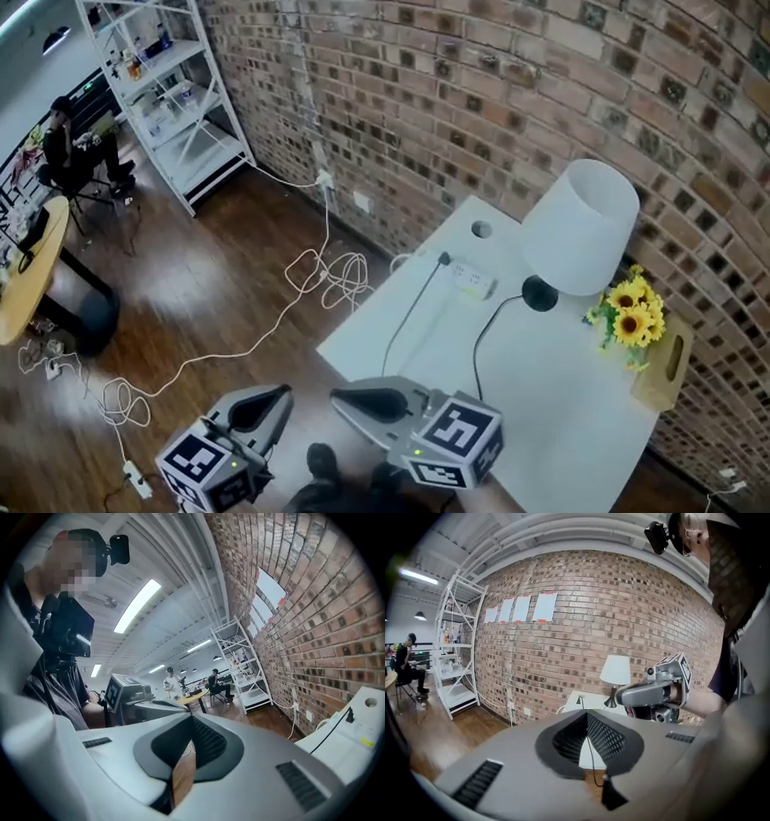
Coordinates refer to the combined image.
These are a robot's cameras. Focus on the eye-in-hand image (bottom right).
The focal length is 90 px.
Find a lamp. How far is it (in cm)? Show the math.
Position in the image: (615, 670)
Edge pixels: (605, 681), (630, 681)
Apparent size = 630 - 605 = 25 px
Real size ~ 15.4 cm
Distance from the camera = focal length * real size / apparent size = 90 * 15.4 / 25 = 55.4 cm
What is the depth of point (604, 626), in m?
0.724
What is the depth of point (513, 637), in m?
0.788
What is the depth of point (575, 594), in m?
0.708
